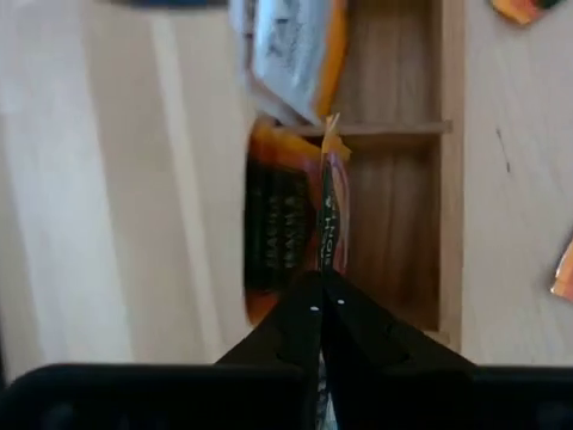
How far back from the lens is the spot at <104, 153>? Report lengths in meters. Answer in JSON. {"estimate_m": 0.231}
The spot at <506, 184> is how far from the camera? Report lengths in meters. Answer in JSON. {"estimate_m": 0.176}
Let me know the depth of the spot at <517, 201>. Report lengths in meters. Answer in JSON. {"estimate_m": 0.175}
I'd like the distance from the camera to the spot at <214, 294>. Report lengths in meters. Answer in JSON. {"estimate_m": 0.212}
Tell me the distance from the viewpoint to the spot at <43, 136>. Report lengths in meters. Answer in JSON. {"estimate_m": 0.242}
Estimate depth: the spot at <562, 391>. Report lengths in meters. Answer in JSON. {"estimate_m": 0.035}
